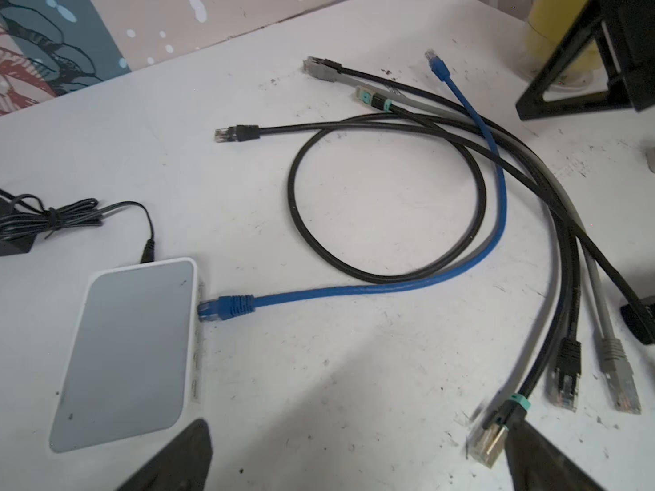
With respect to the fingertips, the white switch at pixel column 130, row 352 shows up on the left side of the frame.
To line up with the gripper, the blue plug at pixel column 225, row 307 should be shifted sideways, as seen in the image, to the right.
